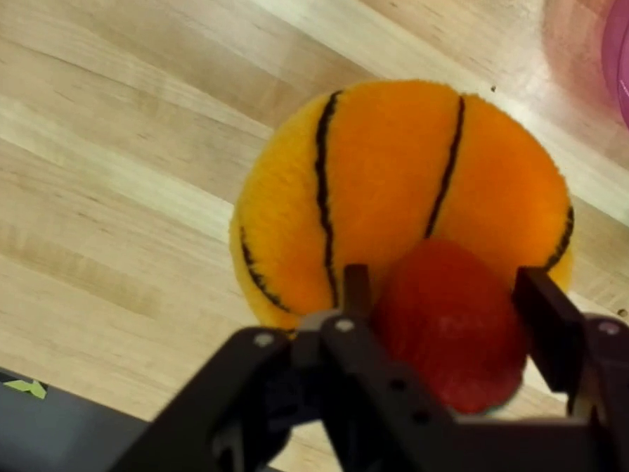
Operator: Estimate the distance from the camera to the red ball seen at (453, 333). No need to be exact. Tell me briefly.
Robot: 13 cm.
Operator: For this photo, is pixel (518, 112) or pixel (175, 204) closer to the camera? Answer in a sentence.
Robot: Pretty sure it's pixel (518, 112).
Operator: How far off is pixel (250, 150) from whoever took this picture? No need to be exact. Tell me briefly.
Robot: Roughly 29 cm.
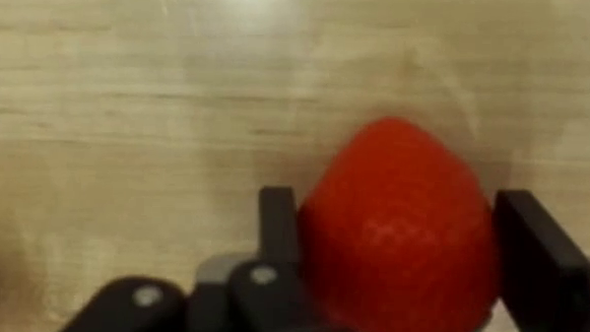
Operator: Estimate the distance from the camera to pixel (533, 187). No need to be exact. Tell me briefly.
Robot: 18 cm.
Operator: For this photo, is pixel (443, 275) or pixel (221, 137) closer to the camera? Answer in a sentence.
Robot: Pretty sure it's pixel (443, 275).
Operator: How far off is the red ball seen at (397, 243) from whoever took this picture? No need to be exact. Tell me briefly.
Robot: Roughly 14 cm.
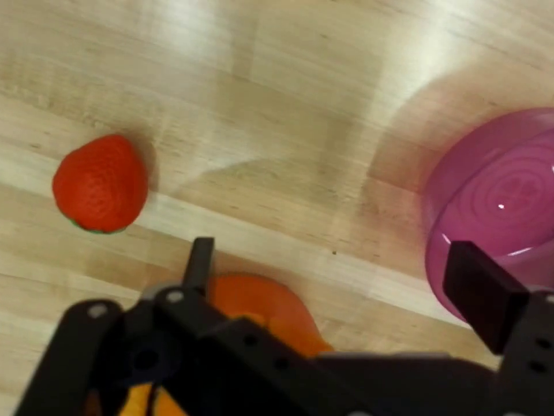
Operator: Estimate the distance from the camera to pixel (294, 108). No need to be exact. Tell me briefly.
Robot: 21 cm.
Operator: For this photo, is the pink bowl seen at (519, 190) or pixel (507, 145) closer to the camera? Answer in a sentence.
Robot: Pretty sure it's pixel (507, 145).
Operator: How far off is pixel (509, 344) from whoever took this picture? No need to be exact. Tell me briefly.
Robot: Roughly 9 cm.
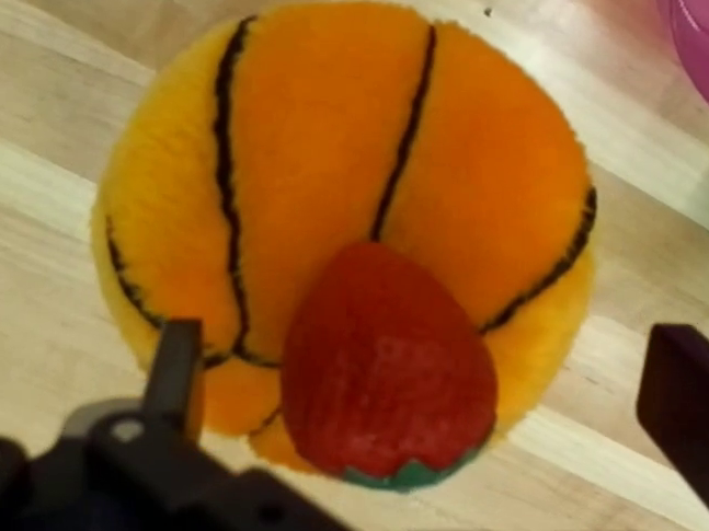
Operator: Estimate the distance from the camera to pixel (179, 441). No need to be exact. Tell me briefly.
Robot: 11 cm.
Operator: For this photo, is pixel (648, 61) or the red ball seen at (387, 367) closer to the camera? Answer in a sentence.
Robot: Pretty sure it's the red ball seen at (387, 367).
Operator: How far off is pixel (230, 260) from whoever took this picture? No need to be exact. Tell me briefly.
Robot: Roughly 18 cm.
